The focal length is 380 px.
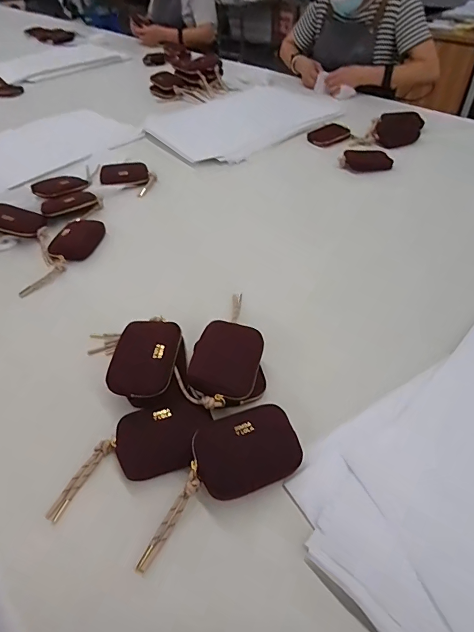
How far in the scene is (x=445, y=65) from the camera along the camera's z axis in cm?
207.6

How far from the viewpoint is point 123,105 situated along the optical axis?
158.2cm

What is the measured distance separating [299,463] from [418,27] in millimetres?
1362

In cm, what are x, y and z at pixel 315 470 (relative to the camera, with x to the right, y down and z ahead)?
(8.9, 17.4, 42.4)

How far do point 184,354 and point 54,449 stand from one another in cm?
22.3

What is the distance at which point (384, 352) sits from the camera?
552mm

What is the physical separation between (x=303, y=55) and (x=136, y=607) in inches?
62.81

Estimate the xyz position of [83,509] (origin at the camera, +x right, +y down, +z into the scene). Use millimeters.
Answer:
(-169, 213, 415)

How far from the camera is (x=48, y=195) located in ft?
2.714

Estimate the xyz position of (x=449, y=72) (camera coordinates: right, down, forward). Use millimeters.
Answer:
(1165, -1332, 2066)

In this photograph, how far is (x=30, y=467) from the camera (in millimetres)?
503

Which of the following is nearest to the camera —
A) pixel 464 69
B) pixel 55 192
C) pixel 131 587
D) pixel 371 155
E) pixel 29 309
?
pixel 131 587

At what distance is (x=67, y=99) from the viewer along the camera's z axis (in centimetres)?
150.2

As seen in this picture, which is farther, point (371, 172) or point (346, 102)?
point (346, 102)

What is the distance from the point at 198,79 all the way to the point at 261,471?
135.9cm

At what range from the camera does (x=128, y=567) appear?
37.8 centimetres

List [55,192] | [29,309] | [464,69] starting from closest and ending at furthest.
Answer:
[29,309] < [55,192] < [464,69]

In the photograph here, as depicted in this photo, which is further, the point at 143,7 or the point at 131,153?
the point at 143,7

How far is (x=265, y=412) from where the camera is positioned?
0.452 m

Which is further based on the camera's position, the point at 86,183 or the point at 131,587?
the point at 86,183

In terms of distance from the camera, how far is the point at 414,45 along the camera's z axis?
115.8 cm

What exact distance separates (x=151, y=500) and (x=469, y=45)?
8.482ft

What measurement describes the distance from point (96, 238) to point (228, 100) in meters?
0.747
